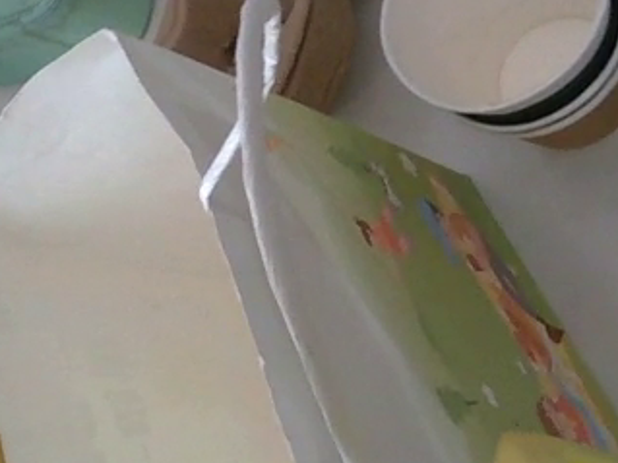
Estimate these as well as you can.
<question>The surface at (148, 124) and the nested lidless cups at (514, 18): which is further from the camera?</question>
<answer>nested lidless cups at (514, 18)</answer>
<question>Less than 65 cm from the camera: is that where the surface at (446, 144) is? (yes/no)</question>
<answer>Yes</answer>
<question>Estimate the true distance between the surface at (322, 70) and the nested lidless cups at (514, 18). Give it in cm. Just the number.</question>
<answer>10.3</answer>
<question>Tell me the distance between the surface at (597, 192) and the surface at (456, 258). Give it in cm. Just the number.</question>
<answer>11.5</answer>
